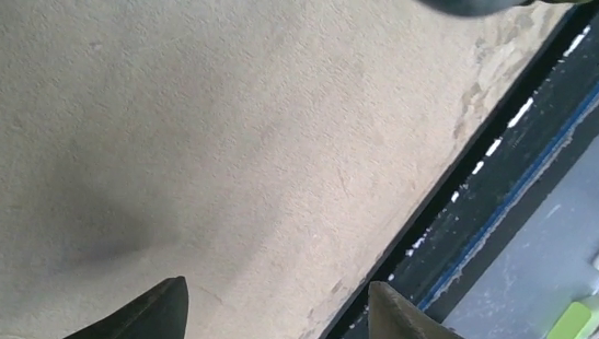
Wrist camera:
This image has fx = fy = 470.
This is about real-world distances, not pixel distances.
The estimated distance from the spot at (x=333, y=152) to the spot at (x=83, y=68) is 10 centimetres.
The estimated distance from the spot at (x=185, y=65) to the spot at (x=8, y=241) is 7 centimetres.
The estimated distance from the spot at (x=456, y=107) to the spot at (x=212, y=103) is 13 centimetres.
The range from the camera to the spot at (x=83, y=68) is 12 centimetres.
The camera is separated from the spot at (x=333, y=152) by 19 centimetres.
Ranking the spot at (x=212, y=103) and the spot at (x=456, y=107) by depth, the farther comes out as the spot at (x=456, y=107).
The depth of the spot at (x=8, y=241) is 13 centimetres.
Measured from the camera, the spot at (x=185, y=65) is 13 centimetres away.
